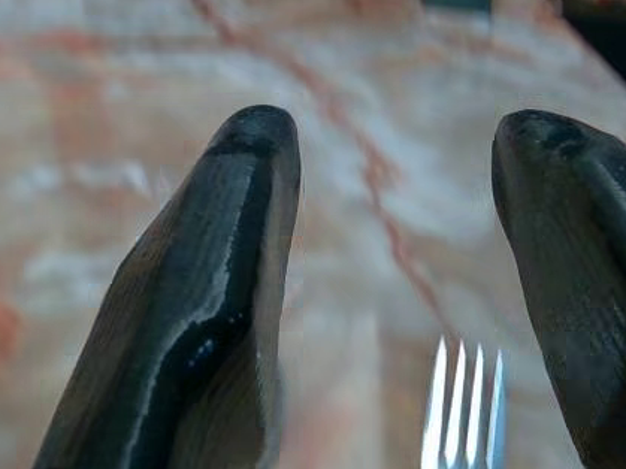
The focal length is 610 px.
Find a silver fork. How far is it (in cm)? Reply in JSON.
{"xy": [463, 433], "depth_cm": 18.0}
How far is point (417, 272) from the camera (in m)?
0.24
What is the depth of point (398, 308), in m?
0.23
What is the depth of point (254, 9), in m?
0.52
